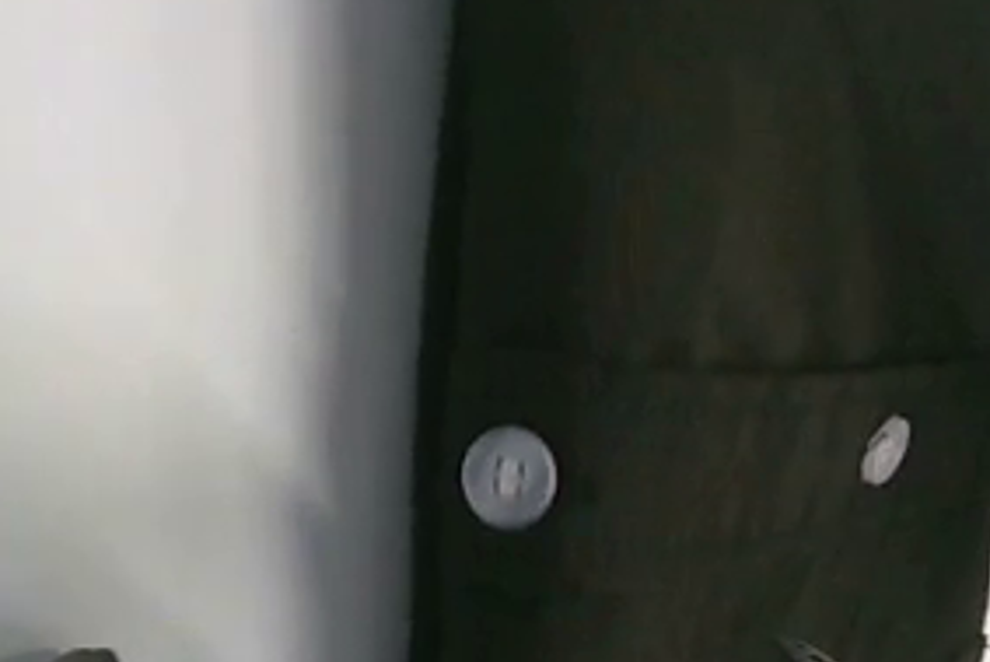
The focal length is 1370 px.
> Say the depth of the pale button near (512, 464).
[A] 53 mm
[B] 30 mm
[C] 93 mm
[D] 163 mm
[D]
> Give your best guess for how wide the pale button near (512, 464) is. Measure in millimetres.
11 mm
